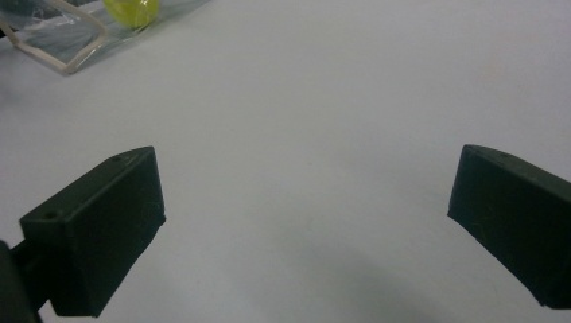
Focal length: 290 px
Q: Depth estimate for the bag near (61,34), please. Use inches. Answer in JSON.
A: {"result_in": 18.6}
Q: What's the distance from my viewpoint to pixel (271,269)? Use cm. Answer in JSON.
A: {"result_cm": 14.5}
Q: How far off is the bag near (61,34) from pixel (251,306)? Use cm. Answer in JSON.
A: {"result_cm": 55.8}
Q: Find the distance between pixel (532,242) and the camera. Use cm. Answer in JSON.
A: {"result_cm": 6.7}
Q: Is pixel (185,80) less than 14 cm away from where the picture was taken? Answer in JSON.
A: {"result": false}
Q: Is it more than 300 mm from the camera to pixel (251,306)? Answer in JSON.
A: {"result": false}
